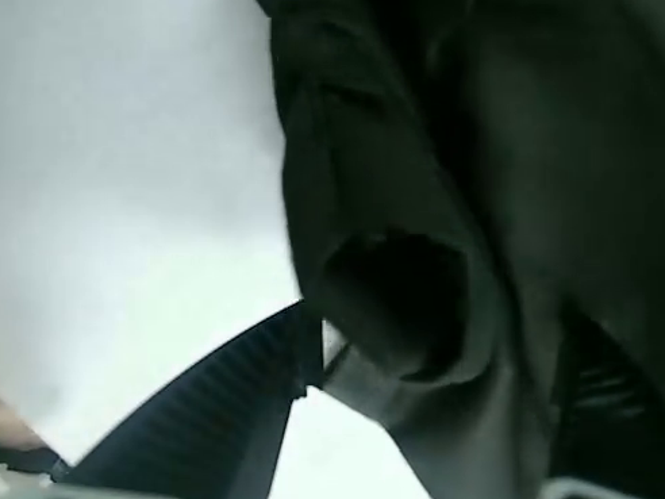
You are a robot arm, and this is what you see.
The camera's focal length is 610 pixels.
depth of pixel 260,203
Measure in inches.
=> 5.5 inches.
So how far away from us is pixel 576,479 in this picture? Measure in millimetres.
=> 80 millimetres.
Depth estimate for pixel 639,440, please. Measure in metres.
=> 0.089 metres.
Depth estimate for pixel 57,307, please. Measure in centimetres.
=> 16.6 centimetres.
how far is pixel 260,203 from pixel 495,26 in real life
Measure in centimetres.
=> 6.3 centimetres.
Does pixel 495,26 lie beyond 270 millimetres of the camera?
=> No.
